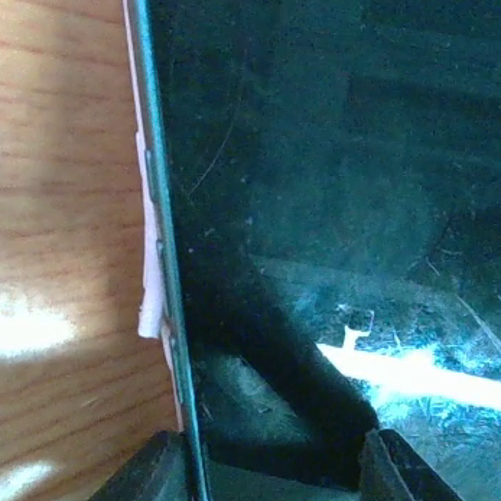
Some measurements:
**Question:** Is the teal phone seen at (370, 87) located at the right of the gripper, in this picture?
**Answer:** yes

